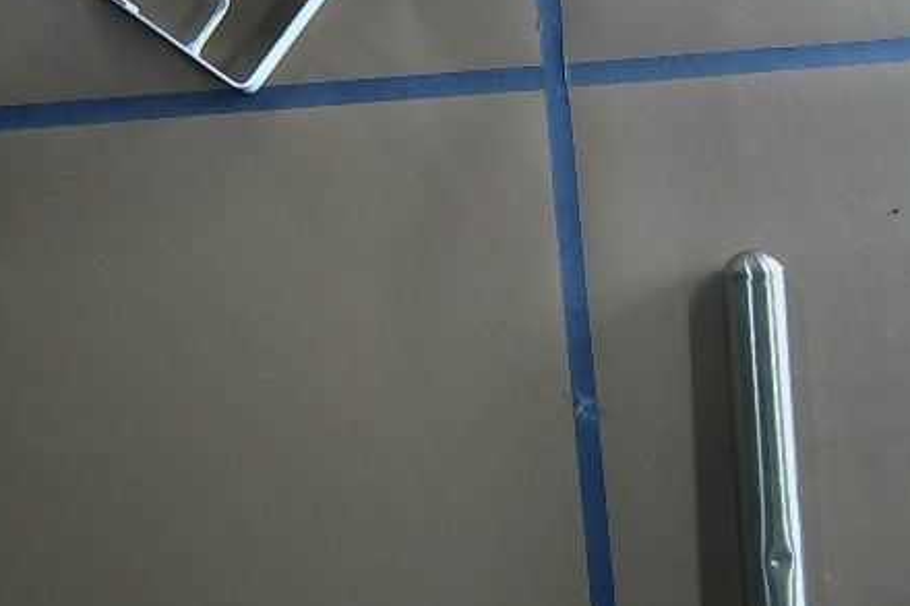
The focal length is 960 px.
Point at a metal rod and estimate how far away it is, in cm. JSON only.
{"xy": [757, 292], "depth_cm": 37.5}
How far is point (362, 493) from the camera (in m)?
0.377
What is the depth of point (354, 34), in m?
0.385
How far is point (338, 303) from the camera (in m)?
0.380
